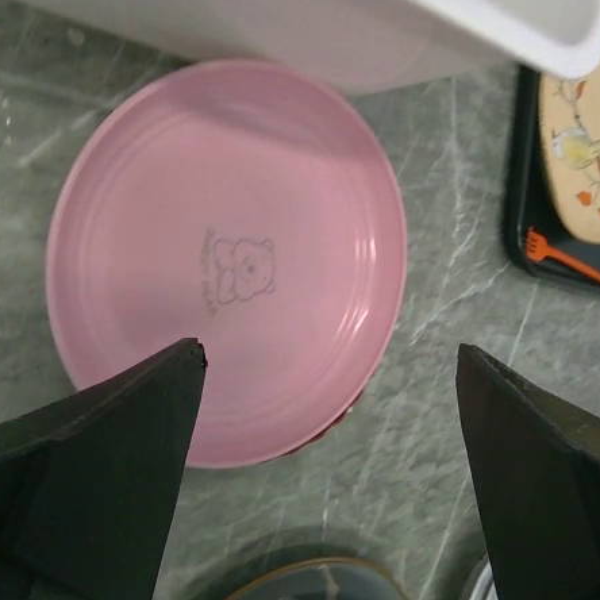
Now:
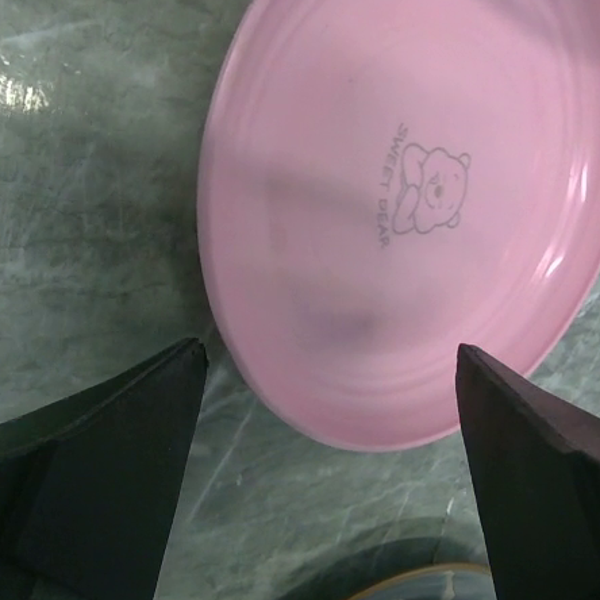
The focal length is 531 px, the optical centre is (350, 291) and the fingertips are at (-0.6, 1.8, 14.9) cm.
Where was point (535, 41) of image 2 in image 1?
[305, 154]
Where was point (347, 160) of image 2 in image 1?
[169, 259]
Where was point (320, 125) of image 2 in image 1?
[142, 240]
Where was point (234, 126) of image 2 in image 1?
[72, 253]
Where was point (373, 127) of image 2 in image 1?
[186, 234]
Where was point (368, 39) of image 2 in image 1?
[169, 178]
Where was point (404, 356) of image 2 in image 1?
[253, 392]
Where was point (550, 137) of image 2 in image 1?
[336, 215]
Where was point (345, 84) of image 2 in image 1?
[156, 210]
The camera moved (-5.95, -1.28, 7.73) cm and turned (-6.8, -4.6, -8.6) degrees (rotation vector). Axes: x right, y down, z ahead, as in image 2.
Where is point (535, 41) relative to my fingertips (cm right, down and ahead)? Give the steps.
In image 1: (305, 154)
Lens distortion: small
With the camera's turn undone = (305, 154) rotated by (6.8, 4.6, 8.6) degrees = (373, 83)
Disparity in x = 373 − 535 = -162 px
Pixels from centre = 373 − 350 = 23 px
Depth = (focal length × move right − pixels from centre × move ahead) / disparity = (531 × (-5.95) − 23 × 7.73) / (-162) = (-3159.45 − 177.79) / (-162) = -3337.24 / (-162) = 20.6 cm
Right of the camera ≈ 7.3 cm
Down from the camera ≈ -9.8 cm
From the fingertips = (right, down, depth) − fingertips = (7.3, -9.8, 20.6) − (-0.6, 1.8, 14.9) = (7.9, -11.6, 5.7) cm
Between the fingers? no
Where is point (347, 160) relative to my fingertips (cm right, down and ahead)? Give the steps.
In image 1: (169, 259)
Lens distortion: small
With the camera's turn undone = (169, 259) rotated by (6.8, 4.6, 8.6) degrees = (224, 173)
Disparity in x = 224 − 347 = -123 px
Pixels from centre = 224 − 350 = -126 px
Depth = (focal length × move right − pixels from centre × move ahead) / disparity = (531 × (-5.95) − (-126) × 7.73) / (-123) = (-3159.45 − (-973.98)) / (-123) = -2185.47 / (-123) = 17.8 cm
Right of the camera = (x − centre x) × depth / focal length = (347 − 350) × 17.8 / 531 = -0.1 cm
Down from the camera = (y − centre y) × depth / focal length = (160 − 291) × 17.8 / 531 = -4.4 cm
From the fingertips = (right, down, depth) − fingertips = (-0.1, -4.4, 17.8) − (-0.6, 1.8, 14.9) = (0.5, -6.2, 2.9) cm
Between the fingers? no
